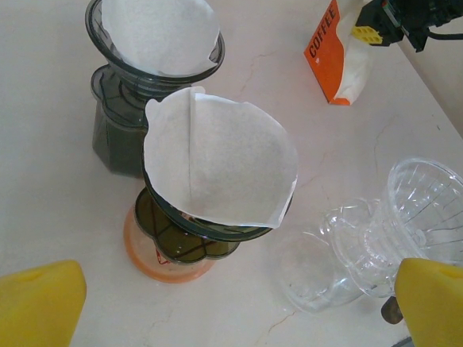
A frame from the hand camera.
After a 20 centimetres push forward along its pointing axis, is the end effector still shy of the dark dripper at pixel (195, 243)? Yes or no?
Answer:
no
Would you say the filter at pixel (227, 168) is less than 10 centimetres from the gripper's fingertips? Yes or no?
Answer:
no
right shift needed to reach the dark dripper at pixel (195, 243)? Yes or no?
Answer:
no
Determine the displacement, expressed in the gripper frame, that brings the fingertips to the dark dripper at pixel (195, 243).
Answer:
3.3 centimetres left; 9.4 centimetres down; 12.4 centimetres forward
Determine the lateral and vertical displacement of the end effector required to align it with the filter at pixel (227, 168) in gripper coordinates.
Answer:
0.8 centimetres left; 4.0 centimetres down
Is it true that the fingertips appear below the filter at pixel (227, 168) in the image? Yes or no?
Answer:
yes
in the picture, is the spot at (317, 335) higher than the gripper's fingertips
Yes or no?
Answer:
no
